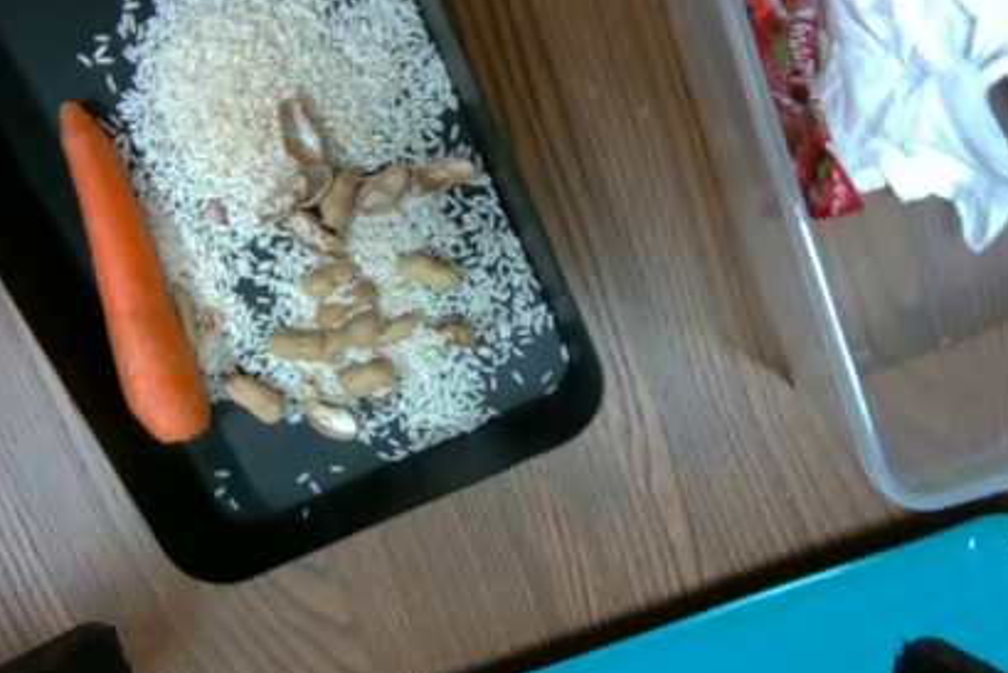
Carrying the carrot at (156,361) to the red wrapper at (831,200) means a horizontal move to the right in the frame.
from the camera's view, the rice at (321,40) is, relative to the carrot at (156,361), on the right.
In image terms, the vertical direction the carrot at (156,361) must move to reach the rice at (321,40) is up.
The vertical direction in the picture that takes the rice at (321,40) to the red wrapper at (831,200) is down.
